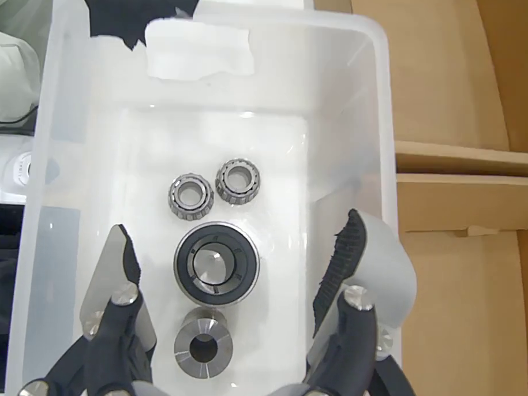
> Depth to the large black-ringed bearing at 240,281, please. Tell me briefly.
Roughly 0.167 m.
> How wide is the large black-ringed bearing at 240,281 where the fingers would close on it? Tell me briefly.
The large black-ringed bearing at 240,281: about 0.052 m.
